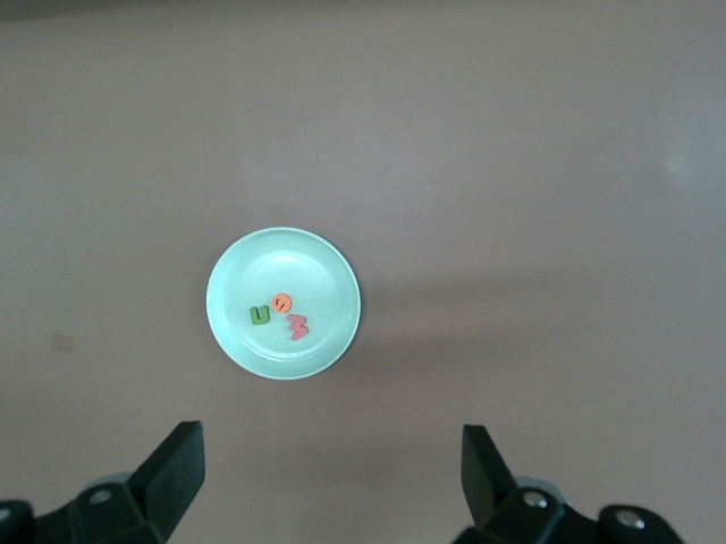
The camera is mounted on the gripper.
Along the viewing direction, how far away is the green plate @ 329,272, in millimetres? Close to 576 millimetres.
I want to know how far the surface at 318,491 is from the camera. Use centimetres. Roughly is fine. 61 centimetres, roughly.
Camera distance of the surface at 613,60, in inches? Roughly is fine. 21 inches.
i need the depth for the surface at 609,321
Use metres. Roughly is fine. Around 0.58 metres.
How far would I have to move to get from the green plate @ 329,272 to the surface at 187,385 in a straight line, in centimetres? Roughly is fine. I'd say 25 centimetres.
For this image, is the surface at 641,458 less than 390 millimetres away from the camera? No
